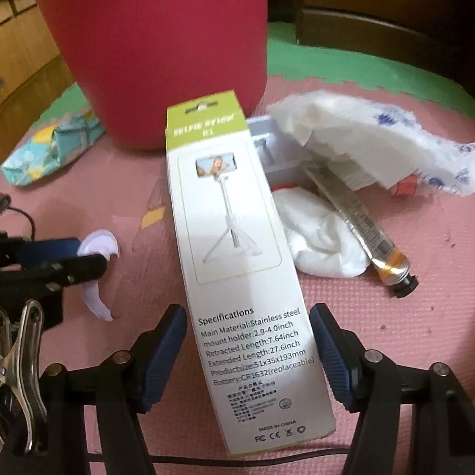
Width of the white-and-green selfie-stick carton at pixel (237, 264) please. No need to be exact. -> 5 cm, roughly.
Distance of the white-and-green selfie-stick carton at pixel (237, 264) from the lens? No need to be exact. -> About 11 cm.
